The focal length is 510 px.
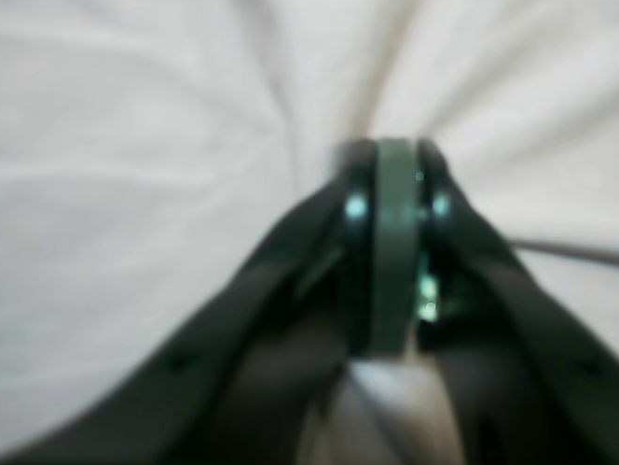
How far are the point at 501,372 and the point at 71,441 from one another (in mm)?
55

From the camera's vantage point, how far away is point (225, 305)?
0.08 meters

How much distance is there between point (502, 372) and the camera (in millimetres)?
73

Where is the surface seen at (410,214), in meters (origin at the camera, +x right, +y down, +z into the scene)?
(0.020, -0.004, 0.096)

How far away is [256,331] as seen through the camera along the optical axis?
0.243ft

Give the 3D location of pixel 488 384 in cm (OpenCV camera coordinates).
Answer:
(2.8, 2.4, 7.9)

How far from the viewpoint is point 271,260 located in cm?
8.7

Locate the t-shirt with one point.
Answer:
[57,95]

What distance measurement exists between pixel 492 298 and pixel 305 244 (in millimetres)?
33

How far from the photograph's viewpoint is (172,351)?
0.229ft

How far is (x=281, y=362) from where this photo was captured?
0.08 metres

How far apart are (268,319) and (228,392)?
14 millimetres

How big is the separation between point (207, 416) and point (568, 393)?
0.04 m

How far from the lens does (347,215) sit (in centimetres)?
9.8

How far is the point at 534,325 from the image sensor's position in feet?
0.22
